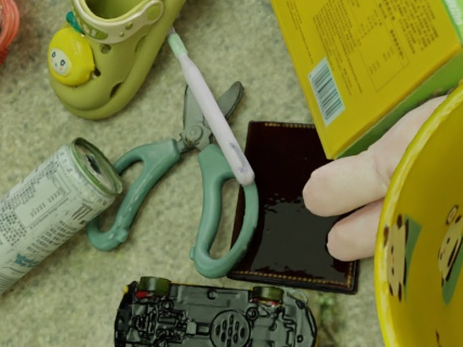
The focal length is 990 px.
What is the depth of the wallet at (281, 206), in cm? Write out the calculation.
Edge pixels: (292, 123), (292, 288)
Real size ~ 12.1 cm
Apparent size = 288 - 123 = 165 px
Distance from the camera = focal length * real size / apparent size = 990 * 12.1 / 165 = 72.6 cm
